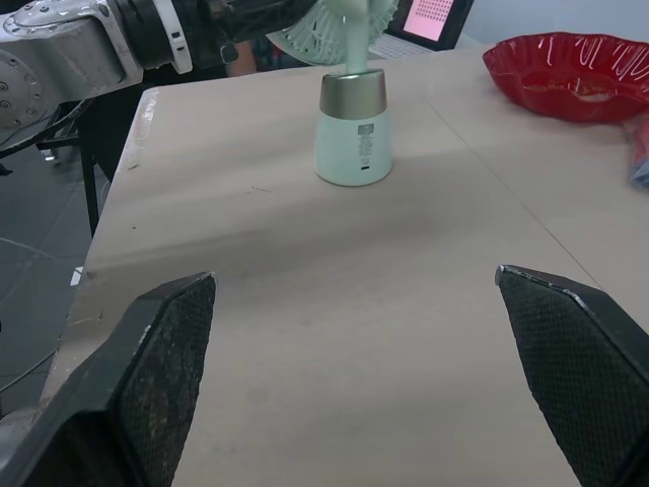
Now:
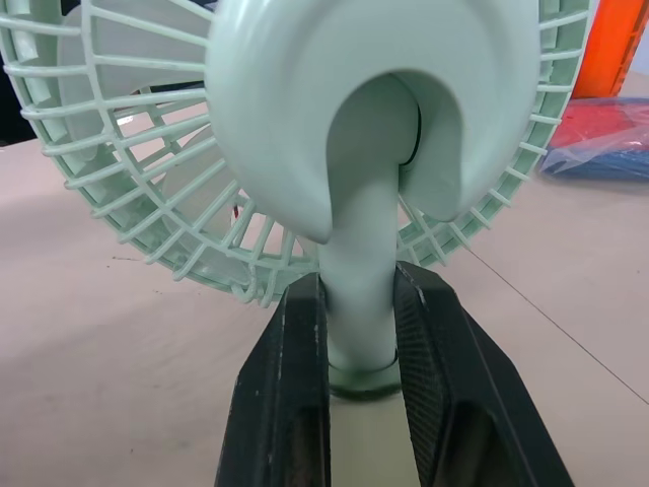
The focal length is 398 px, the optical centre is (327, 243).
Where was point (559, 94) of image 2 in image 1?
out of view
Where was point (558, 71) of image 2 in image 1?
out of view
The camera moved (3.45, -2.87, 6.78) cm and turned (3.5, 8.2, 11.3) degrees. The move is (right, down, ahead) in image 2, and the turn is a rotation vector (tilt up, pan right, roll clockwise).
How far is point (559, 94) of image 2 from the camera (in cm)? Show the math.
In image 1: out of view, so can't triangulate
Depth by eye: about 10.1 cm
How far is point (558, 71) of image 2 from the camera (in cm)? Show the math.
In image 1: out of view, so can't triangulate
Depth by eye: about 9.9 cm
